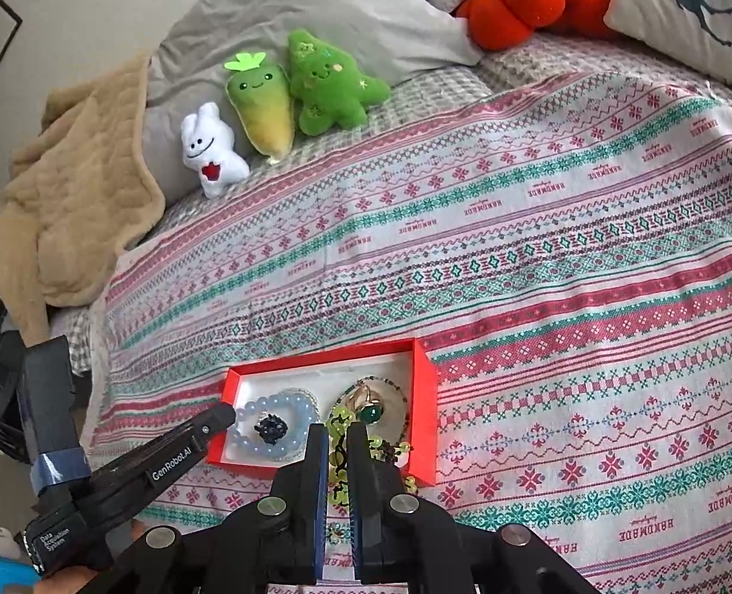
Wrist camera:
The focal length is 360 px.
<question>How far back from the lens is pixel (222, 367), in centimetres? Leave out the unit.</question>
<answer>37.4</answer>
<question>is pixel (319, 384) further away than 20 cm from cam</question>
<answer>yep</answer>
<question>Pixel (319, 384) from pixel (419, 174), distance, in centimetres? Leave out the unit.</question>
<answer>25.9</answer>
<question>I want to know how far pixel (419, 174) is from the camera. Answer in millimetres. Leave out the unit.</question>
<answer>394</answer>
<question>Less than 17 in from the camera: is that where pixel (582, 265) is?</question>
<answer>yep</answer>
